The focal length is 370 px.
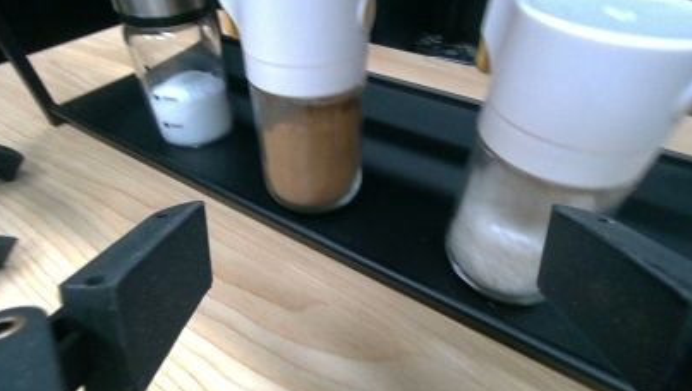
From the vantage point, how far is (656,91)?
0.102 metres

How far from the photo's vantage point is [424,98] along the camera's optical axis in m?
0.312

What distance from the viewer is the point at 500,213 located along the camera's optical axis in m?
0.140

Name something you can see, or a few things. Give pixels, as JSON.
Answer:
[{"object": "glass shaker", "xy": [177, 67]}]

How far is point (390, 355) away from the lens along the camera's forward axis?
6.48 inches

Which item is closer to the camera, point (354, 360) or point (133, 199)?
point (354, 360)

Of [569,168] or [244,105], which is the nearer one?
[569,168]

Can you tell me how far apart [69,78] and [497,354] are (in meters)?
0.455

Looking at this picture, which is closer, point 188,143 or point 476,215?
point 476,215

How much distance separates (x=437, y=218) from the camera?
0.214 m

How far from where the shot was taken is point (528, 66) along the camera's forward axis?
0.107 m

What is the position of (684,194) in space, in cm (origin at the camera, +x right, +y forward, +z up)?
(20.3, 22.5, 0.1)

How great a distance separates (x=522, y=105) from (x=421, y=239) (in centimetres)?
10.5

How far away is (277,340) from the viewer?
6.70 inches

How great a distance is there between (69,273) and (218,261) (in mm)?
81

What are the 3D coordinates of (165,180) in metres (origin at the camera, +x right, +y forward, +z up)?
(-0.123, 0.252, 0.010)

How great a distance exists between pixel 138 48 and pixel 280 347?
7.54 inches

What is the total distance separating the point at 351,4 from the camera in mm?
146
